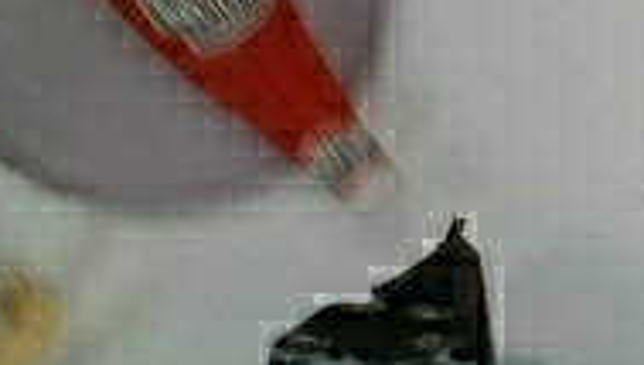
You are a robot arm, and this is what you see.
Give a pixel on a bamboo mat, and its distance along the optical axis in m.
I can't answer that: there isn't a bamboo mat in the photo.
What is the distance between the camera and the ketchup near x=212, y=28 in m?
It's about 0.534 m away.
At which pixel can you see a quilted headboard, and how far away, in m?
No quilted headboard in view, so I can't say.
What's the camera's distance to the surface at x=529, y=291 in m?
It's about 0.572 m away.
